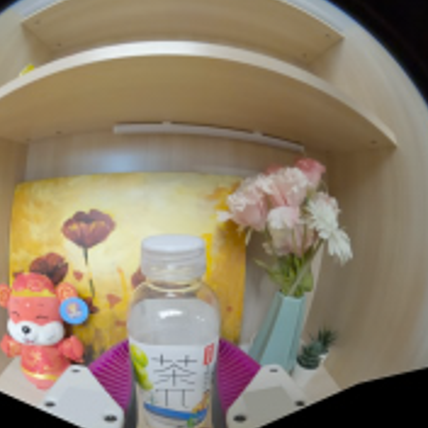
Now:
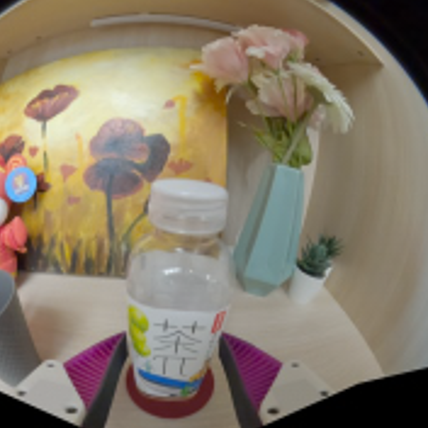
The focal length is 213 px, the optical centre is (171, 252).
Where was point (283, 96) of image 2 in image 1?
[293, 239]
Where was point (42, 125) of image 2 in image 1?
[83, 251]
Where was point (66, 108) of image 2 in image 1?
[105, 239]
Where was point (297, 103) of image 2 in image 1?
[305, 243]
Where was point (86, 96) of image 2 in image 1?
[122, 229]
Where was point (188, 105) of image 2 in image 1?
[213, 243]
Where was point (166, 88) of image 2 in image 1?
[194, 225]
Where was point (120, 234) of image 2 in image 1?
hidden
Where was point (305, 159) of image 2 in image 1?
[307, 288]
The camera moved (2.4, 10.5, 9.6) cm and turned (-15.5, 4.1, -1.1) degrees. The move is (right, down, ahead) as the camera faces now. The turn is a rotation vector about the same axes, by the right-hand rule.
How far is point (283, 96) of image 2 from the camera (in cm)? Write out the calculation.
Match in image 1: (293, 239)
Lens distortion: too large to triangulate
Estimated depth: about 18.0 cm
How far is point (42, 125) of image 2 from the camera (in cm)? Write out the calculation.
Match in image 1: (83, 251)
Lens distortion: too large to triangulate
Estimated depth: about 25.0 cm
